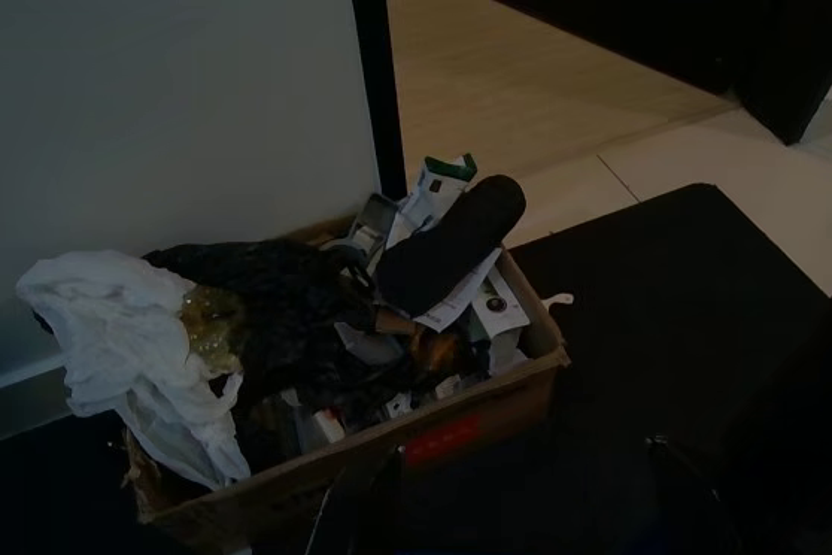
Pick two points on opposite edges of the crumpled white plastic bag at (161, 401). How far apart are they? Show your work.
Real span ≈ 23.9 cm
Endpoints: (93, 252), (200, 484)
Apparent span = √((200 − 93)² + (484 − 252)²) = 255 px
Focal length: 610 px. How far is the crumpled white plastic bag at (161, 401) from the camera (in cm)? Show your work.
Distance = focal length × real span ÷ apparent span = 610 × 23.9 ÷ 255 = 57.2 cm
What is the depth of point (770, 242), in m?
0.99
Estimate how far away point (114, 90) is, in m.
0.50
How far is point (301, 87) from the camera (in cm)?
58.3
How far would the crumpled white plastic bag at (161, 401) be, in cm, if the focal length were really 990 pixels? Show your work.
Distance = focal length × real span ÷ apparent span = 990 × 23.9 ÷ 255 = 92.8 cm
